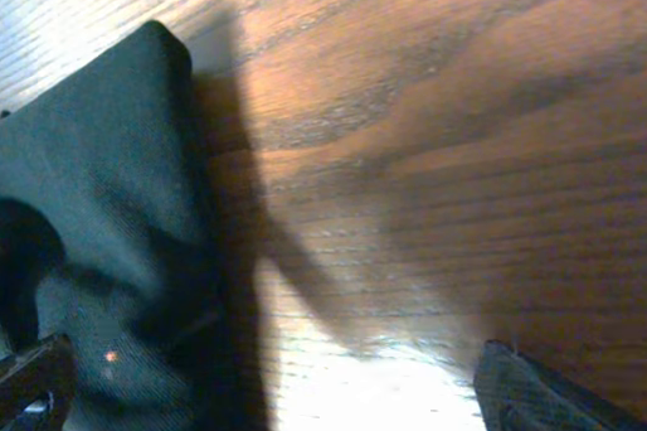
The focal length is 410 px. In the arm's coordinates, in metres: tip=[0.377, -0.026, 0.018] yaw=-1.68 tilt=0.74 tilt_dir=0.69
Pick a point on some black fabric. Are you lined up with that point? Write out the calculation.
Black fabric: at (45, 240)
Where the gripper would land, going straight down: (332, 345)
Error right in the image: about -0.107 m
Error up in the image: about 0.031 m
Image right, in the arm's axes = (cos(yaw), sin(yaw)) = (cos(-1.68), sin(-1.68)) = (-0.109, -0.994)
Image up, in the arm's axes = (-sin(yaw), cos(yaw)) = (0.994, -0.109)
Move = error right * image right + error up * image up = -0.107 * (-0.109, -0.994) + 0.031 * (0.994, -0.109) = (0.042, 0.103) m
Goal = tip + move = (0.377, -0.026) + (0.042, 0.103) = (0.419, 0.077) m
Length of the move = sqrt(0.042^2 + 0.103^2) = 0.111 m
Lined up (within 0.02 m)? 0.111 >= 0.02, so no
